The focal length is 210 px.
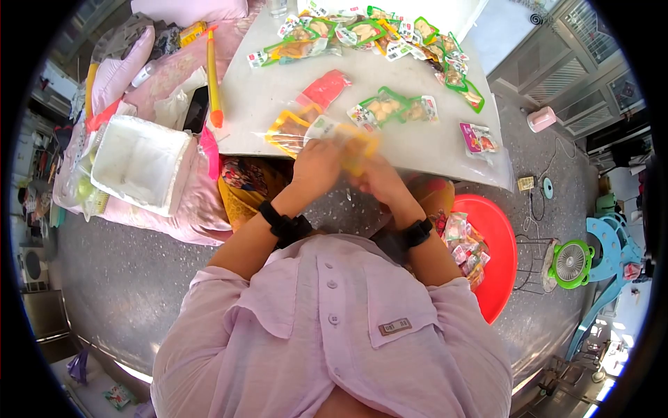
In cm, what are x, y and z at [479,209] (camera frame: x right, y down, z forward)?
(71.9, -0.2, 87.7)

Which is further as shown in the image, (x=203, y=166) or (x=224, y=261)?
(x=203, y=166)

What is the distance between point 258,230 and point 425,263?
28.6 cm

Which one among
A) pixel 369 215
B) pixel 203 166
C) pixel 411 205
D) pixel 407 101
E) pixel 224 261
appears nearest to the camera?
pixel 224 261

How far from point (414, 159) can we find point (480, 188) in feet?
2.502

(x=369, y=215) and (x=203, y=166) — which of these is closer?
(x=203, y=166)

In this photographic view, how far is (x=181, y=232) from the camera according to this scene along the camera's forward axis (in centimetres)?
44.6

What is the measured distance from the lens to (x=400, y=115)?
422 millimetres

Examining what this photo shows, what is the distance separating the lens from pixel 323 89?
433 millimetres

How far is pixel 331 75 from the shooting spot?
1.430 ft

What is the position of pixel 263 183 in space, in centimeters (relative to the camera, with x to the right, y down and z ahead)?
(-17.6, -6.5, 50.8)

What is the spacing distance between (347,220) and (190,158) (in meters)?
0.630

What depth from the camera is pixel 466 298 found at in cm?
26.3

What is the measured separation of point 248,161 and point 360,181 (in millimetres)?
282

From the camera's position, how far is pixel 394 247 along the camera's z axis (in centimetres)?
37.2

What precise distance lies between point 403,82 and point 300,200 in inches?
16.02

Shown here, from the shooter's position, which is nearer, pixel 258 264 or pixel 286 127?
pixel 258 264

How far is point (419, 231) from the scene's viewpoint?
342mm

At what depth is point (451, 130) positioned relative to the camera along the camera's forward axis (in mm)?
435

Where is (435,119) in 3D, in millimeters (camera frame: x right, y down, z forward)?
(242, -216, 437)

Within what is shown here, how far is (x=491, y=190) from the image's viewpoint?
36.32 inches

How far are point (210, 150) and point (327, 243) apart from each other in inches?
13.44

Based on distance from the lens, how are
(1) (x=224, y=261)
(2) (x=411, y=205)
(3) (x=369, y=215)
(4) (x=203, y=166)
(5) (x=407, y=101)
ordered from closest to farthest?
1. (1) (x=224, y=261)
2. (2) (x=411, y=205)
3. (5) (x=407, y=101)
4. (4) (x=203, y=166)
5. (3) (x=369, y=215)
